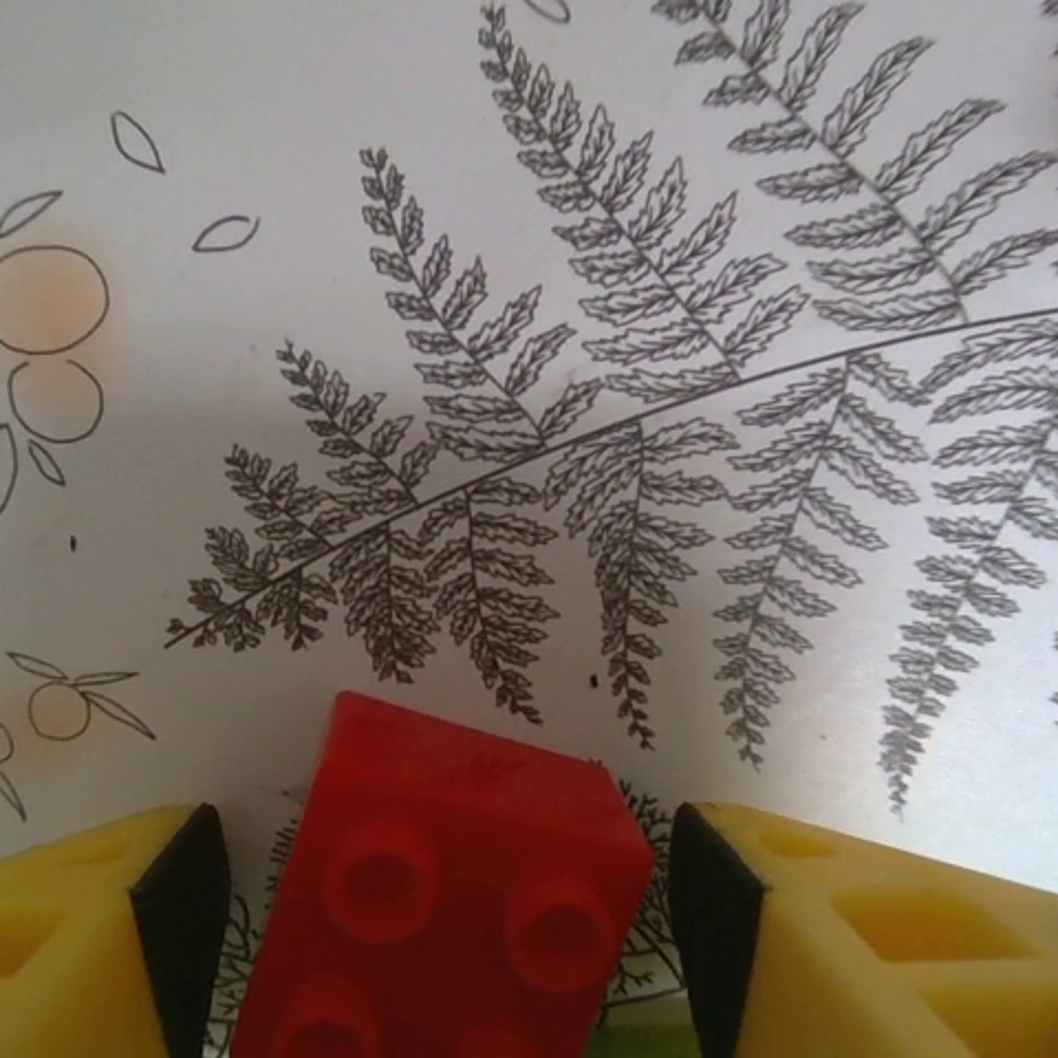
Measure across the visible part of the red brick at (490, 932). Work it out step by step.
Physical size ≈ 3.0 cm
Edge pixels: (286, 870), (610, 969)
Apparent size = √((610 - 286)² + (969 - 870)²) = 339 px
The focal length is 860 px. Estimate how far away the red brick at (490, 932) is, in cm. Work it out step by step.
Depth = focal length × physical size / apparent size = 860 × 3.0 / 339 = 7.6 cm
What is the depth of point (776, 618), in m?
0.09
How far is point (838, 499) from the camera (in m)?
0.09
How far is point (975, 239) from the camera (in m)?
0.09
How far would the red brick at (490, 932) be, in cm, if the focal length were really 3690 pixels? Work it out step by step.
Depth = focal length × physical size / apparent size = 3690 × 3.0 / 339 = 32.7 cm
